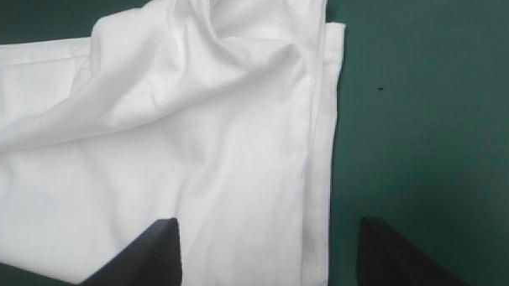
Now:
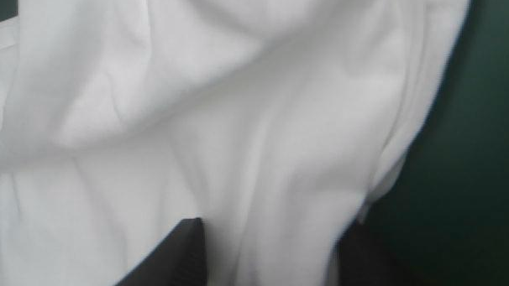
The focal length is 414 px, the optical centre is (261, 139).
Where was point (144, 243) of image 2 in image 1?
[135, 203]
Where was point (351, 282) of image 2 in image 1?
on the gripper
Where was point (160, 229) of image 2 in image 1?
[150, 193]
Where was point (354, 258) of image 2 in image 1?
on the gripper
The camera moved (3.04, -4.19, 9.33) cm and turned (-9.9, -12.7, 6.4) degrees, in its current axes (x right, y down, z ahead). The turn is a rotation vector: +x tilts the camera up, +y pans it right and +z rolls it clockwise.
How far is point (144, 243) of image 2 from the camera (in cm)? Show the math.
Match in image 1: (135, 203)
Lens distortion: small
Without the rotation = (135, 203) rotated by (9.9, 12.7, -6.4) degrees = (235, 138)
Shift in y = 138 - 243 = -105 px
Pixels from centre = 138 - 139 = -1 px
Depth = (focal length · move down - pixels from centre · move ahead) / shift = (414 · (-4.19) - (-1) · 9.33) / (-105) = (-1734.66 - (-9.33)) / (-105) = -1725.33 / (-105) = 16.4 cm
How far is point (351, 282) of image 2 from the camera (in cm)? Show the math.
Match in image 1: it moves with the camera, so can't triangulate
Depth by eye ≈ 10.5 cm
